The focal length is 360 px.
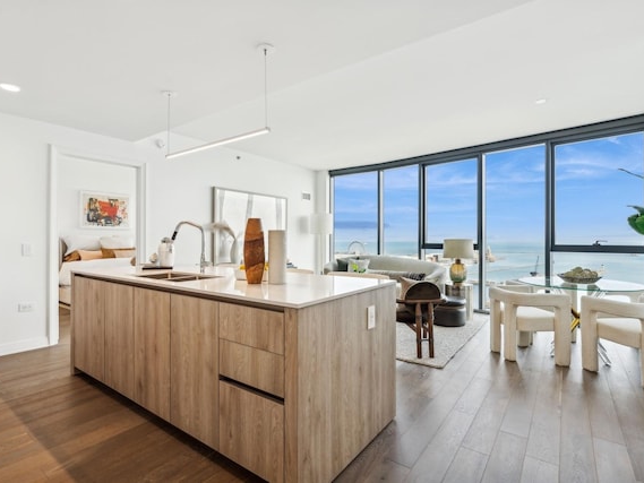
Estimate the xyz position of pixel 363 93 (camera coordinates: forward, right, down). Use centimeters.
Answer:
(345, 39, -141)

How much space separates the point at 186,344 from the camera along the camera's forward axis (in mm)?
1905

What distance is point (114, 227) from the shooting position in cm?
693

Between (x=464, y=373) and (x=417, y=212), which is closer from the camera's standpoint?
(x=464, y=373)

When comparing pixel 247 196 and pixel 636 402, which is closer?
pixel 636 402

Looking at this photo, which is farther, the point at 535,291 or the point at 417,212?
the point at 417,212

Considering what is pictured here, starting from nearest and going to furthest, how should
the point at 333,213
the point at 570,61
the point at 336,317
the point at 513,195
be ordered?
the point at 336,317 → the point at 570,61 → the point at 513,195 → the point at 333,213

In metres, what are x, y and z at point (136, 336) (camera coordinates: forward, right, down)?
(2.23, -1.16, 0.60)

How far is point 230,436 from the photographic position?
170 cm

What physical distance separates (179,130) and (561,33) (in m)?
4.02

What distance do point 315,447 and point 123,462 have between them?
1.02m

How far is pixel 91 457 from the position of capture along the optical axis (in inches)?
71.6

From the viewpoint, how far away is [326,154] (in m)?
5.89

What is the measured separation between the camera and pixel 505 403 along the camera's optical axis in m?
2.47

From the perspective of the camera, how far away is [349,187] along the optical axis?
719 centimetres

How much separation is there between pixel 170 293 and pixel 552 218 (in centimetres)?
488

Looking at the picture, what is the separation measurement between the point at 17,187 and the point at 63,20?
2268 mm

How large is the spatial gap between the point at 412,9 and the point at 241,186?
4.12 m

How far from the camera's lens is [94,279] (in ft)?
8.67

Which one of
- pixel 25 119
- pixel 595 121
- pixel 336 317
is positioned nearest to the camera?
pixel 336 317

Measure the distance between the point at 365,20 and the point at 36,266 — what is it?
152 inches

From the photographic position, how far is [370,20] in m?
2.06

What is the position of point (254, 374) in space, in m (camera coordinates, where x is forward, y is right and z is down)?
(1.60, -0.30, 0.59)
